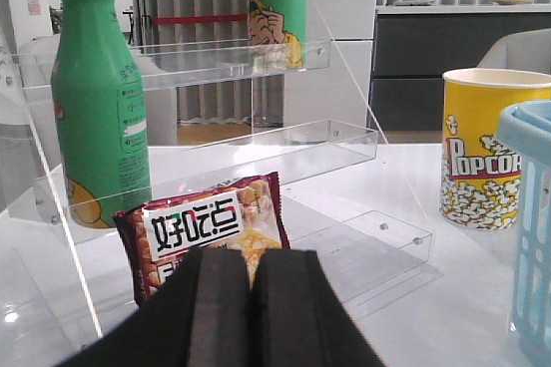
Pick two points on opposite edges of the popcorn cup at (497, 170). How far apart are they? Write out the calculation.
Physical size ≈ 19.4 cm
Edges: (495, 229), (501, 69)
Size in pixels = √((501 − 495)² + (229 − 69)²) = 160 px
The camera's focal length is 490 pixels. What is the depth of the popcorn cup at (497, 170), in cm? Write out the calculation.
Distance from the camera = focal length × physical size ÷ size in pixels = 490 × 19.4 ÷ 160 = 59.4 cm
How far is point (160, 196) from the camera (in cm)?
38.3
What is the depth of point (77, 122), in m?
0.351
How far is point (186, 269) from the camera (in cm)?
10.5
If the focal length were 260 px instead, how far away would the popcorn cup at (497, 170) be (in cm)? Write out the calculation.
Distance from the camera = focal length × physical size ÷ size in pixels = 260 × 19.4 ÷ 160 = 31.5 cm
